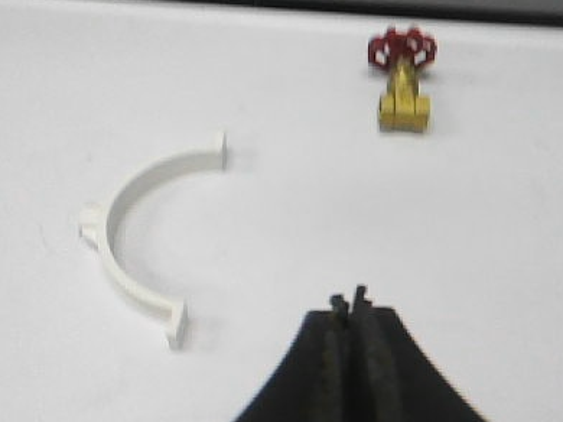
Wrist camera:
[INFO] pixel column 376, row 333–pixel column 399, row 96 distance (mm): 390
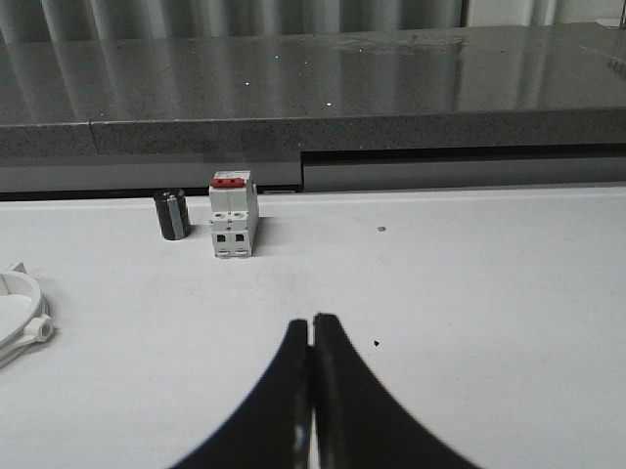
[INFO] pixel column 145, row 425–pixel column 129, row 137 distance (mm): 334
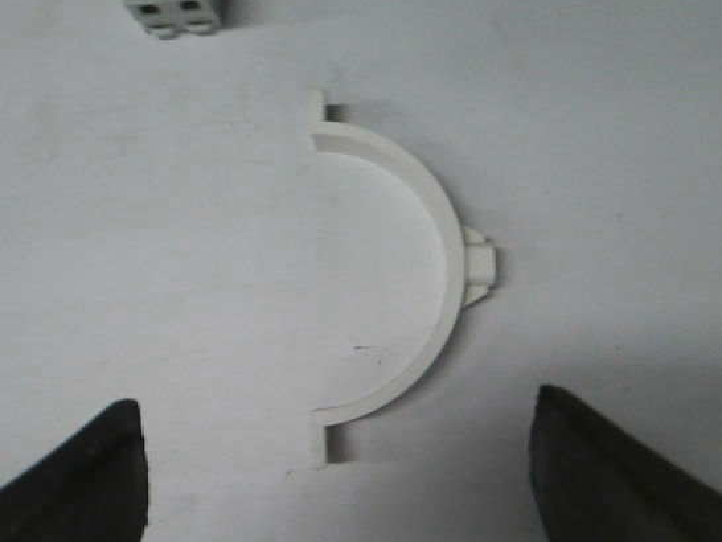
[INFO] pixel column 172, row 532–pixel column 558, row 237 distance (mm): 199
